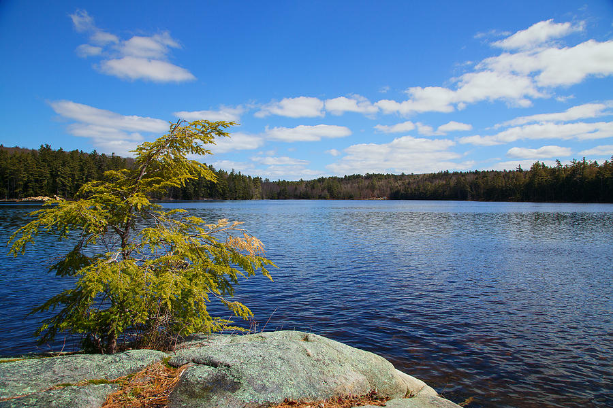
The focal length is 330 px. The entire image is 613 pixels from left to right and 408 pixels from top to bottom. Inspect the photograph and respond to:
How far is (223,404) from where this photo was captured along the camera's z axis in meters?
4.60

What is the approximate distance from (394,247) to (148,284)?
25.1m

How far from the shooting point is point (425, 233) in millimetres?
39281

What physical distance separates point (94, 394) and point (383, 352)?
7.82 metres

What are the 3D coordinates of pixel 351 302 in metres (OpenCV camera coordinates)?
(1.99, 4.35, 14.58)

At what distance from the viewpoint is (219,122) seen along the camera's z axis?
26.0ft

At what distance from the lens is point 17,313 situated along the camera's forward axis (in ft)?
42.0

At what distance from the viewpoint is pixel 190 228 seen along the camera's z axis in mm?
8375

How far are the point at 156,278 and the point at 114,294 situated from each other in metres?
0.78

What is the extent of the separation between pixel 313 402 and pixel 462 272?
18.0 m

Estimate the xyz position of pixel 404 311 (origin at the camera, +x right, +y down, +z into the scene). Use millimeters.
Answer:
(4003, 4393, 13586)

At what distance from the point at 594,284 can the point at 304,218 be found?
47.5 metres

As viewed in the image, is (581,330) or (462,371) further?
(581,330)

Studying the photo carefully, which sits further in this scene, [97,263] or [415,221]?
[415,221]

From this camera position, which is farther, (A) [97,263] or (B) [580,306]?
(B) [580,306]

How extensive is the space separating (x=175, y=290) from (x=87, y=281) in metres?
1.52

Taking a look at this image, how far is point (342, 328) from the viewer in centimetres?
1184

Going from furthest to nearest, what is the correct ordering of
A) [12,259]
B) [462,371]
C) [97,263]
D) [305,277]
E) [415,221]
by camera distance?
[415,221]
[12,259]
[305,277]
[462,371]
[97,263]

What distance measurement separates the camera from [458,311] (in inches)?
534

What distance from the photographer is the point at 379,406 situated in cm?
514

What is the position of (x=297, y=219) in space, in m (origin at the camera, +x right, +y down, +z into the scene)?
(-1.68, 2.80, 60.53)

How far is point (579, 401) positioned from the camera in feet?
25.0

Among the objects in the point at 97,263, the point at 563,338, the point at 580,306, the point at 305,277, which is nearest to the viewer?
the point at 97,263
